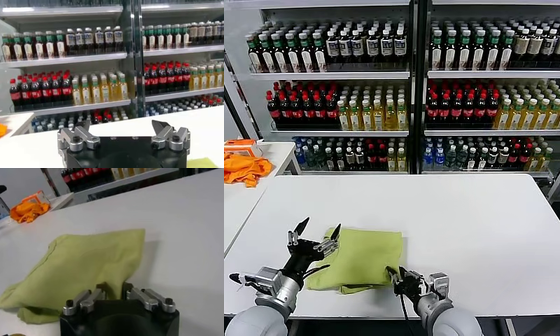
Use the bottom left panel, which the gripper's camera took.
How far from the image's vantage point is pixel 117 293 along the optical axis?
0.242m

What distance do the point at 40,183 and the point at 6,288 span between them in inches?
81.53

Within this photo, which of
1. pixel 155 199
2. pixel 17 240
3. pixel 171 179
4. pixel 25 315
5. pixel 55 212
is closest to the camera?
pixel 25 315

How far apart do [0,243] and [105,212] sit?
0.533m

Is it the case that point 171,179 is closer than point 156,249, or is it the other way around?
point 156,249

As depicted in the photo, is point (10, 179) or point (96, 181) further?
point (10, 179)

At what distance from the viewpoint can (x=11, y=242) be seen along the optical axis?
64.2cm

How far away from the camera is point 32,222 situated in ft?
2.512

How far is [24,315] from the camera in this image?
25.1cm

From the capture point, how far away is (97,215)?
0.522 meters

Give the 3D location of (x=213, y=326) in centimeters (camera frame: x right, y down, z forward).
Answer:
(11.0, 8.1, 16.3)

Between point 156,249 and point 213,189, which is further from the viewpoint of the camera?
point 213,189

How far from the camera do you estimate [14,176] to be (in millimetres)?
2112

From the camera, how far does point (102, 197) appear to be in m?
1.361

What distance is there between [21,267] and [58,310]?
0.877 feet

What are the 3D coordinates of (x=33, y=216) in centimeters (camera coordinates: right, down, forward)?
(-42.8, -19.4, 81.5)

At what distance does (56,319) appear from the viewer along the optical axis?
23.8 cm

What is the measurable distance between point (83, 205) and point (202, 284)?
1.843 feet

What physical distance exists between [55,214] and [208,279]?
2.227 ft

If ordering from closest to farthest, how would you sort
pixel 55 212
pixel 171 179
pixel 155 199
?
pixel 155 199
pixel 55 212
pixel 171 179

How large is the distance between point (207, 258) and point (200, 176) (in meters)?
0.352

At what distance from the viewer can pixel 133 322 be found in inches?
5.32

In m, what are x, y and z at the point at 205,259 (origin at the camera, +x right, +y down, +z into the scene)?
(0.143, 0.011, 0.231)
